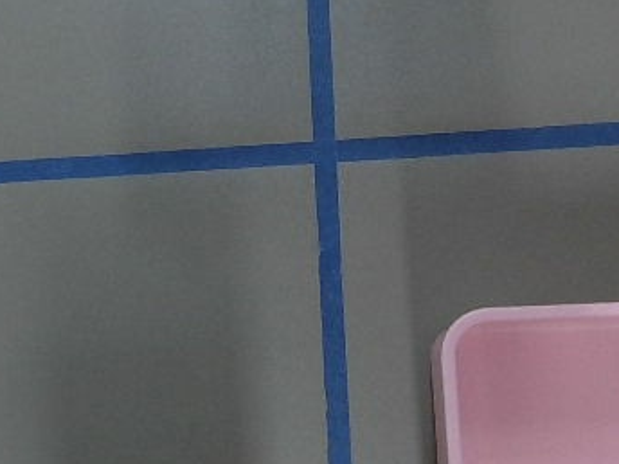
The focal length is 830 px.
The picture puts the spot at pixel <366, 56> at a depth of 37.6 cm.
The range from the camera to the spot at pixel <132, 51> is 37.8 cm.
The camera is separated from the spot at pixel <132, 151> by 37.5 cm.
